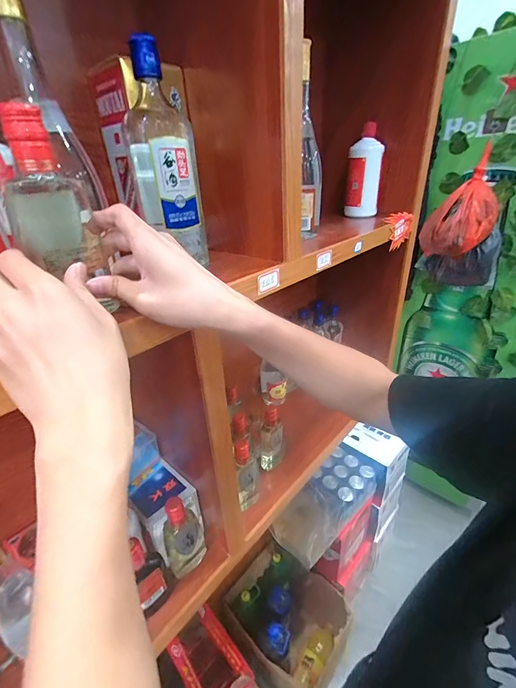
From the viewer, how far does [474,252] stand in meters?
1.072

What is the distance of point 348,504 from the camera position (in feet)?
3.511

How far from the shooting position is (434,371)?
142.8cm

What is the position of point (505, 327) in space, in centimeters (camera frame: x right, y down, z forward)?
(90.3, -6.1, 114.7)

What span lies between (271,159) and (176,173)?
11.8cm

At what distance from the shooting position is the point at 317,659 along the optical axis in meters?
1.146

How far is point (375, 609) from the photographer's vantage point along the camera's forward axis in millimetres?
1349

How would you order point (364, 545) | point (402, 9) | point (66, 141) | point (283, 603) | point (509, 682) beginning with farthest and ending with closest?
point (364, 545)
point (283, 603)
point (402, 9)
point (66, 141)
point (509, 682)

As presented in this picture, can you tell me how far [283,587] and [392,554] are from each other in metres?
0.563

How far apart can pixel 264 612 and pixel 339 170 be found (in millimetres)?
1612

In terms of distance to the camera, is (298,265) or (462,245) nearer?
(298,265)

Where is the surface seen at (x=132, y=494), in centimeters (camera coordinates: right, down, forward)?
(-21.8, 26.2, 54.5)

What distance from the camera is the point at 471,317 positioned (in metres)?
1.208

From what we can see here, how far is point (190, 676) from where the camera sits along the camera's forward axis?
0.795m

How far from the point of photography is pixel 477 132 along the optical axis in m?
0.975

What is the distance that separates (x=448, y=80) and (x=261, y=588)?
190.2 centimetres

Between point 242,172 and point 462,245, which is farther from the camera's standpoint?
point 462,245

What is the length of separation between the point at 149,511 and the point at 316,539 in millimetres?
693

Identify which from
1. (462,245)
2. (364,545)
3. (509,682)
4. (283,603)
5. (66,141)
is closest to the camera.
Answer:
(509,682)

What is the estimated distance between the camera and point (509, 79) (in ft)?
2.753

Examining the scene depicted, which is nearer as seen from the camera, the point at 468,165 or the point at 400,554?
the point at 468,165

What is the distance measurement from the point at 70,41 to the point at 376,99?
0.658 m

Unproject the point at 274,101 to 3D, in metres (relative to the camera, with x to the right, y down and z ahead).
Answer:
(0.019, -0.277, 0.359)
